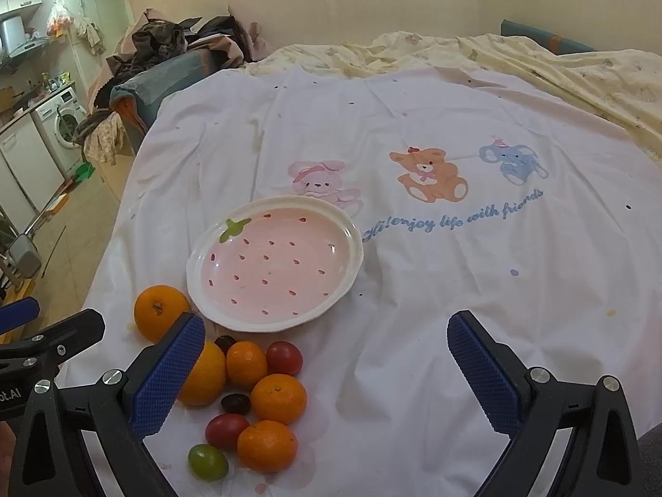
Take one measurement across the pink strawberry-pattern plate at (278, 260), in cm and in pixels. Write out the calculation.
Physical size ≈ 19.7 cm
Edges: (189, 294), (359, 232)
Size in the image = √((359 − 189)² + (294 − 232)²) = 181 px
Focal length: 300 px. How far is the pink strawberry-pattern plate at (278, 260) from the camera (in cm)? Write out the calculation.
Depth = focal length × physical size ÷ size in the image = 300 × 19.7 ÷ 181 = 32.7 cm
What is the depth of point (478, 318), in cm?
24.7
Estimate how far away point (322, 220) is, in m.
0.366
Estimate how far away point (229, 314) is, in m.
0.279
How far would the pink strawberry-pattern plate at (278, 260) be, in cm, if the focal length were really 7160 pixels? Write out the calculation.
Depth = focal length × physical size ÷ size in the image = 7160 × 19.7 ÷ 181 = 779.3 cm
